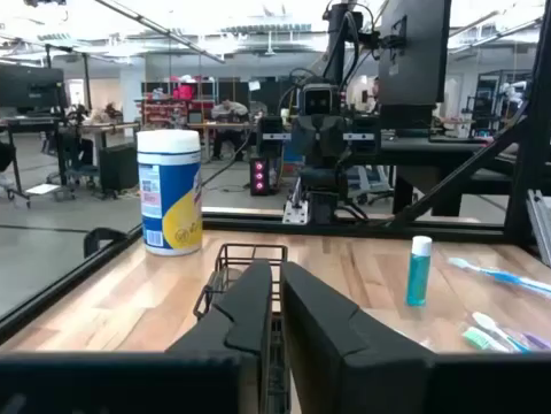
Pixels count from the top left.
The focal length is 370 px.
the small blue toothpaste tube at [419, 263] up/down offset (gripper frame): down 13.3 cm
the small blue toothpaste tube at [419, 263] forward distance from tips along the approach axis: 25.8 cm
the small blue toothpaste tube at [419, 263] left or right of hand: right
